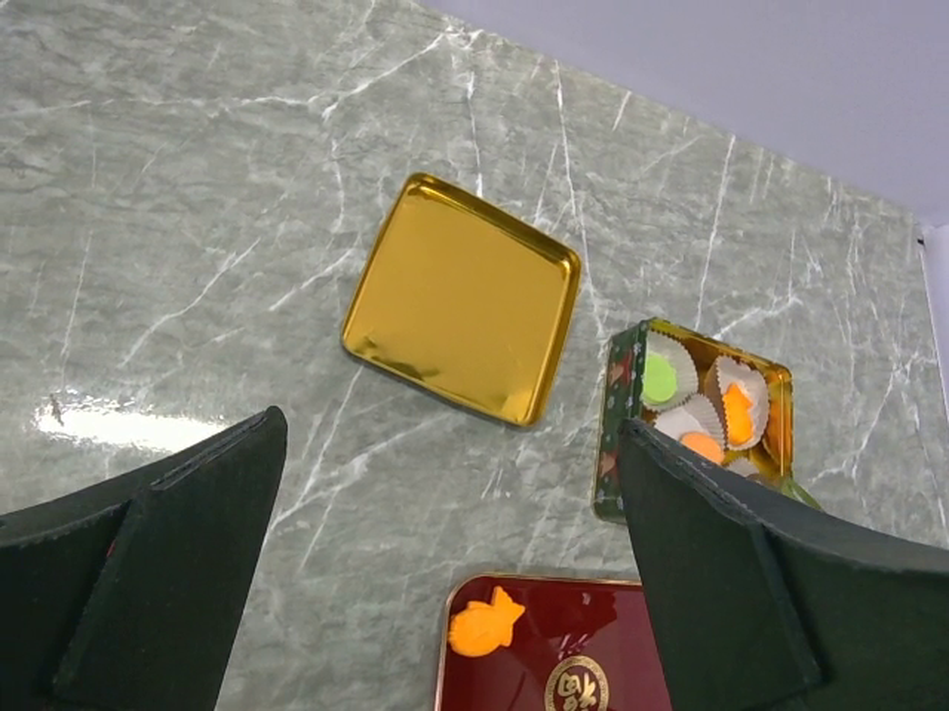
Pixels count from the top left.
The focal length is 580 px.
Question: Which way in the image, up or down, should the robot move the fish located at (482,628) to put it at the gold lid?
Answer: up

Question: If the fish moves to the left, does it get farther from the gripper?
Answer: no

